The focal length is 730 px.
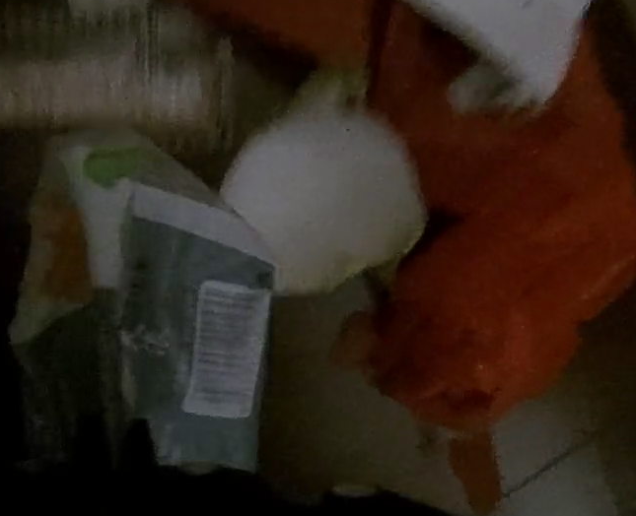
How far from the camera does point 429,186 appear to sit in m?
0.365

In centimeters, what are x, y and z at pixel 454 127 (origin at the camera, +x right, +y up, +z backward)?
(7.0, 6.3, -35.9)

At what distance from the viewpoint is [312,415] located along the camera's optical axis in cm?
40.4

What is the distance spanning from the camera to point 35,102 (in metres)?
0.354

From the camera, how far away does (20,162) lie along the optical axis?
0.352 m

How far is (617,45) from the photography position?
41.0 cm

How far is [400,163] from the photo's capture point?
14.14 inches

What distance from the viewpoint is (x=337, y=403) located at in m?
0.405

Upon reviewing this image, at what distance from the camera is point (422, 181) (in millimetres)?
365

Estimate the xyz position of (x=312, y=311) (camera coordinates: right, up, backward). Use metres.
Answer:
(-0.003, -0.029, -0.395)

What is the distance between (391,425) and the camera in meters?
0.411

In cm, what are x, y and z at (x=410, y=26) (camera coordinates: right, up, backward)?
(5.1, 11.2, -34.9)
